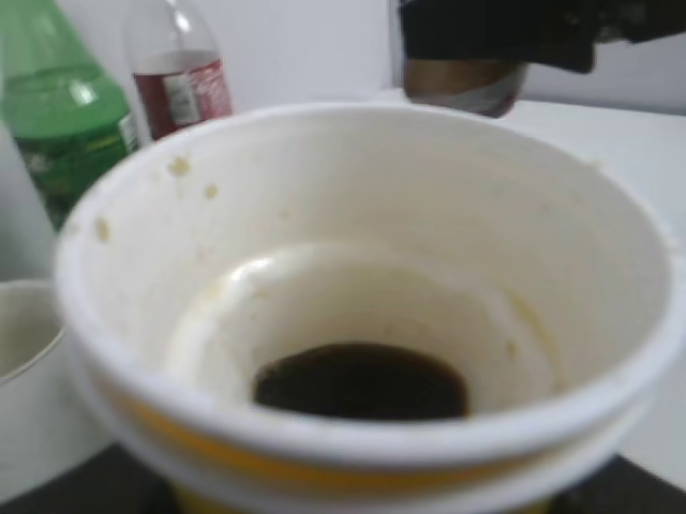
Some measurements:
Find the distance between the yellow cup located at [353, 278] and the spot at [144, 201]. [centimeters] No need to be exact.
4 cm
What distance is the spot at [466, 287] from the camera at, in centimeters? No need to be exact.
10 cm
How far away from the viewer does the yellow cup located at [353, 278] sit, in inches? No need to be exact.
4 in
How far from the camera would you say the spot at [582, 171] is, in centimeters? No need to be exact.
8 cm
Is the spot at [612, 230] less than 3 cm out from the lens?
no
